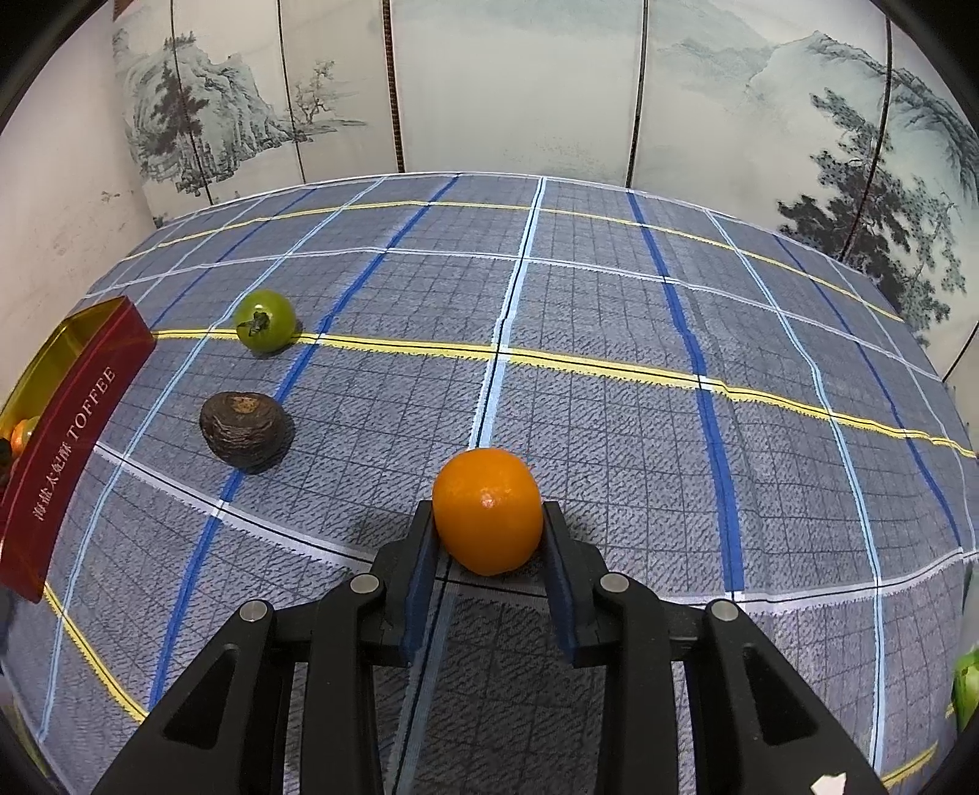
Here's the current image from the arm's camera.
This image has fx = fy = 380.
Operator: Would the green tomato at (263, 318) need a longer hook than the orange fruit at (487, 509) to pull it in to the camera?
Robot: yes
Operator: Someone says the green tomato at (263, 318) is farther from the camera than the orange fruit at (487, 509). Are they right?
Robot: yes
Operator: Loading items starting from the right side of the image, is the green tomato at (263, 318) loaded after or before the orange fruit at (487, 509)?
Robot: after
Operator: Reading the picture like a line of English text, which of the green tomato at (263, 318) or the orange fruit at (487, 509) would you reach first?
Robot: the green tomato
